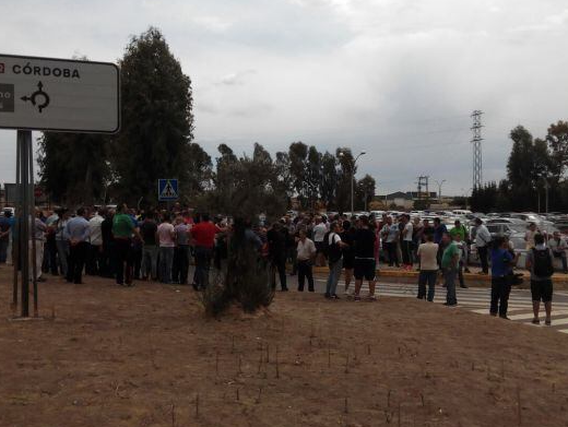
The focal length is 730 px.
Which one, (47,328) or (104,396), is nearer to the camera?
(104,396)

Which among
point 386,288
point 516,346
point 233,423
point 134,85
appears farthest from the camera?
point 134,85

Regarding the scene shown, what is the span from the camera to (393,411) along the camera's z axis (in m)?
6.62

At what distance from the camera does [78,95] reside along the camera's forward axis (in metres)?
11.4

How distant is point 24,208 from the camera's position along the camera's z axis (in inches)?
422

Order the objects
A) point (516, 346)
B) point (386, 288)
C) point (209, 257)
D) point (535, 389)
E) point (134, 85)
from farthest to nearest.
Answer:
point (134, 85), point (386, 288), point (209, 257), point (516, 346), point (535, 389)

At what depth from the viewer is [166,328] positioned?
10.3 meters

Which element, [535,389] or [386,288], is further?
[386,288]

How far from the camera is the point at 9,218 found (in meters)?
19.1

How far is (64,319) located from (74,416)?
521cm

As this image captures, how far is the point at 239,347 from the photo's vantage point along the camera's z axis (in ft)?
29.4

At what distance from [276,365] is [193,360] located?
3.11 ft

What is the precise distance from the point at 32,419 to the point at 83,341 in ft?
11.2

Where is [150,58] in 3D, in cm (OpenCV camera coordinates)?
(-781, -906, 4184)

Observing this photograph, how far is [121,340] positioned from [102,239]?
8.63 meters

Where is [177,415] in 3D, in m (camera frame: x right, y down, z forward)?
(-0.90, 1.70, 6.11)

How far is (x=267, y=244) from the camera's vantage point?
16.6 metres

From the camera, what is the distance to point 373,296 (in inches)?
582

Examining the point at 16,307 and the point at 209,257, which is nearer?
the point at 16,307

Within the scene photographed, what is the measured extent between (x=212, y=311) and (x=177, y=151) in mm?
31769

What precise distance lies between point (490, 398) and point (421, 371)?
3.20 feet

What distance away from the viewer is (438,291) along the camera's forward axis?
19.6 meters

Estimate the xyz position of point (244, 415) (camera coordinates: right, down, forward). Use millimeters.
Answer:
(-343, 1727, 6229)
